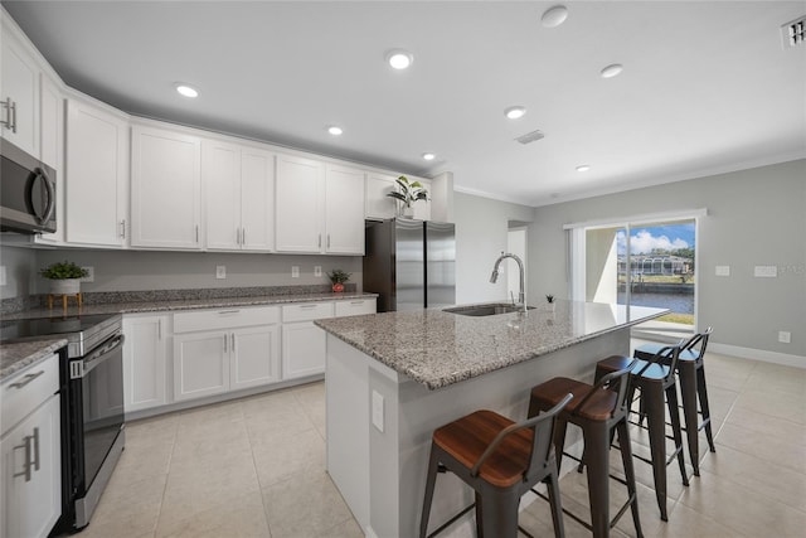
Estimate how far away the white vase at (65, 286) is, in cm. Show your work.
Endpoints: (49, 287), (80, 287)
True size ~ 23.4 cm
Apparent size = 80 - 49 = 31 px
Focal length ~ 300 px
Distance = focal length * true size / apparent size = 300 * 23.4 / 31 = 226.5 cm
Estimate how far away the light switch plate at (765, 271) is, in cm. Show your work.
Endpoints: (753, 271), (777, 271)
True size ~ 30.3 cm
Apparent size = 777 - 753 = 24 px
Distance = focal length * true size / apparent size = 300 * 30.3 / 24 = 378.8 cm
